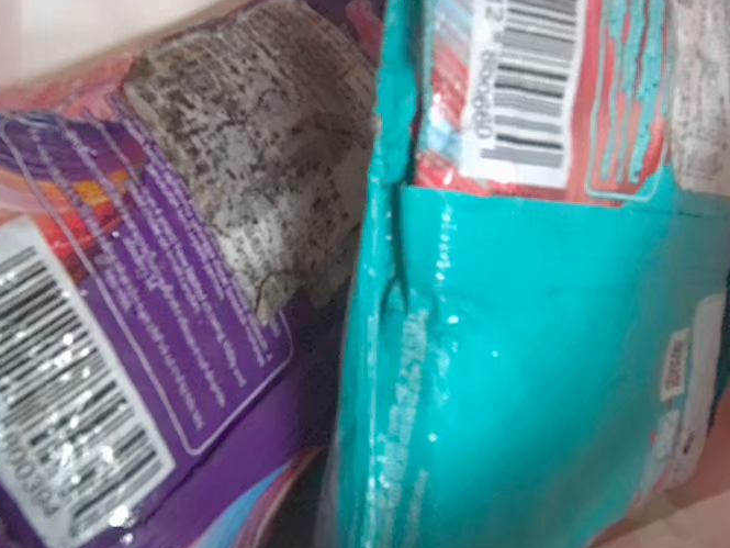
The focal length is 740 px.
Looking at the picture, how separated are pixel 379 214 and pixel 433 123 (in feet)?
0.045

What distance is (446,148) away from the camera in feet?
0.330

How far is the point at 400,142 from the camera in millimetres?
99

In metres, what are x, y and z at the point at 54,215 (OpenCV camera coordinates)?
(-0.047, -0.008, 0.109)

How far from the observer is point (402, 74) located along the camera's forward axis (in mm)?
98

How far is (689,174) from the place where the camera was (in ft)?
0.464

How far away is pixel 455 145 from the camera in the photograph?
3.99 inches

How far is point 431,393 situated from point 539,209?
0.103ft

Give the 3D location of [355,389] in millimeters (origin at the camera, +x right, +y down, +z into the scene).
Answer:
(-2, 14, 100)

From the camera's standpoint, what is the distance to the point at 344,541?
10.0 cm

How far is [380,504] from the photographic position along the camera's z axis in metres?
0.101

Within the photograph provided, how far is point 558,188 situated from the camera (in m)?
0.114

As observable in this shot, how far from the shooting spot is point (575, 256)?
0.119m

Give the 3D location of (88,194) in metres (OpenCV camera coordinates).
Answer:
(-0.044, -0.012, 0.113)
